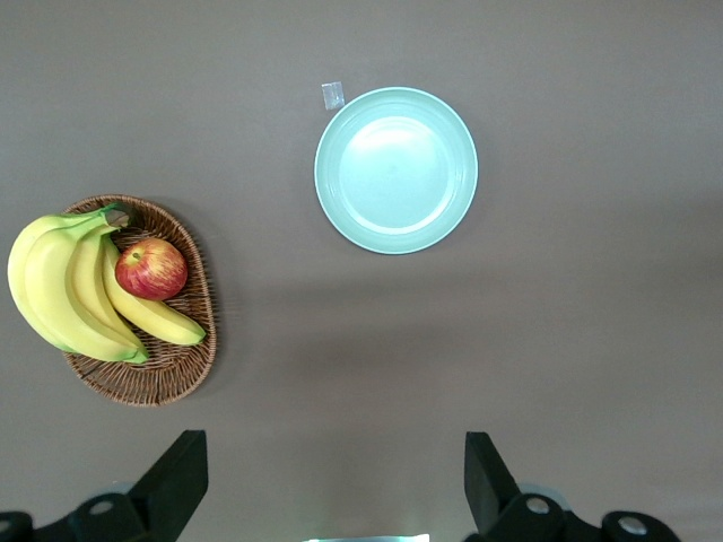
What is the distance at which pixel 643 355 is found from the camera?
1.988 feet

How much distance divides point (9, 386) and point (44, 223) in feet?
0.965

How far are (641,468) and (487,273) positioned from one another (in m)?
0.384

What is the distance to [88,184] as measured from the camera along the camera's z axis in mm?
548

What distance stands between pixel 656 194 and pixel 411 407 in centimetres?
42.9

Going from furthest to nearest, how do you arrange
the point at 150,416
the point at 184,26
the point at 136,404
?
the point at 150,416
the point at 136,404
the point at 184,26

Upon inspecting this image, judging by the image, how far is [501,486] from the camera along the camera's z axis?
0.377ft

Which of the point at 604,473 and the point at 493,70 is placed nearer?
the point at 493,70

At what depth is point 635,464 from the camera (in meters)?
0.641

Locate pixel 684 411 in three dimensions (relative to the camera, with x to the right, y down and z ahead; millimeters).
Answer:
(459, 196, 624)

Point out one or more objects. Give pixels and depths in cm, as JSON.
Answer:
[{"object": "brown wicker basket", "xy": [170, 373], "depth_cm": 59.3}]

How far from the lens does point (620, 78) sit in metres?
0.532

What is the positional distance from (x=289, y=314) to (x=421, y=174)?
0.251 m

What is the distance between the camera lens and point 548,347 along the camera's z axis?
601 millimetres

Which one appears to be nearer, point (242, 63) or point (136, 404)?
point (242, 63)

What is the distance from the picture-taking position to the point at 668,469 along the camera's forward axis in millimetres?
643

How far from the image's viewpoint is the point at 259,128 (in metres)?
0.538

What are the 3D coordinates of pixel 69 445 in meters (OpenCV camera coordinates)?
(-0.424, 0.244, 0.623)
